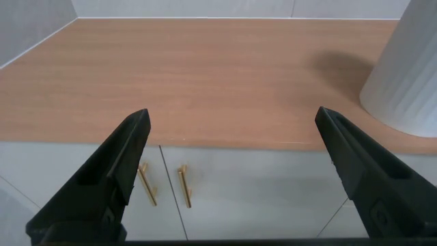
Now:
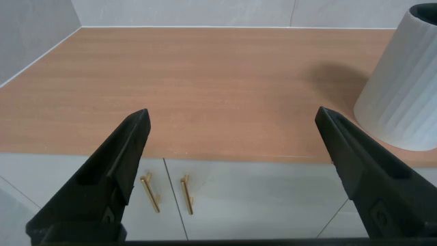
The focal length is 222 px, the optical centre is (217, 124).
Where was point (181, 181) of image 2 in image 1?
[179, 171]
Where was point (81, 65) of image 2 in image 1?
[76, 54]
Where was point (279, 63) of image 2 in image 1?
[281, 52]
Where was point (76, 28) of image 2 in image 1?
[72, 19]
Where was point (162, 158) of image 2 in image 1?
[158, 146]
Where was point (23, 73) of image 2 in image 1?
[16, 62]
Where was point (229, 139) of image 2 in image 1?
[229, 125]
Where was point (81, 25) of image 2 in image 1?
[77, 16]
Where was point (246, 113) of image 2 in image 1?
[246, 100]
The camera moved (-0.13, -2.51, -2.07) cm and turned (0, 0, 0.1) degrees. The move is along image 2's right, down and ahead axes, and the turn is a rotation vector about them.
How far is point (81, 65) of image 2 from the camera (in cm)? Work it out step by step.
Match in image 1: (76, 54)
Lens distortion: small
Corrected for the turn = (76, 54) rotated by (0, 0, -0.1) degrees = (76, 54)
Parallax in y = 54 − 65 = -11 px
Pixels from centre = 54 − 124 = -70 px
Depth = (focal length × move down − pixels from centre × move ahead) ÷ parallax = (222 × (-2.51) − (-70) × (-2.07)) ÷ (-11) = (-557.22 − 144.9) ÷ (-11) = -702.12 ÷ (-11) = 63.8 cm
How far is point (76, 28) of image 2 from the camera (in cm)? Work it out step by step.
Match in image 1: (72, 19)
Lens distortion: small
Corrected for the turn = (72, 19) rotated by (0, 0, -0.1) degrees = (72, 19)
Parallax in y = 19 − 28 = -9 px, too small to triangulate
Depth by eye ≈ 82.0 cm
